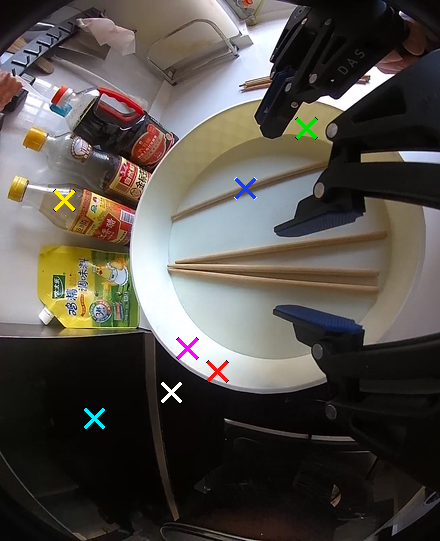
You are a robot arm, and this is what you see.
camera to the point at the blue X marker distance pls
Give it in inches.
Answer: 8.7 inches.
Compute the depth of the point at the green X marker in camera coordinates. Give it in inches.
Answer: 7.2 inches.
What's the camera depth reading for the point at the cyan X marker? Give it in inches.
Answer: 7.3 inches.
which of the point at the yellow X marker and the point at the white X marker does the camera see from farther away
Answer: The point at the white X marker.
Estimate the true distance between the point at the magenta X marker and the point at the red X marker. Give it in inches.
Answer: 1.6 inches.
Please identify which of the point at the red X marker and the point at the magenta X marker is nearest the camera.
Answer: The point at the red X marker.
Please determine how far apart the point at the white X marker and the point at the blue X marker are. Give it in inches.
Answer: 11.8 inches.
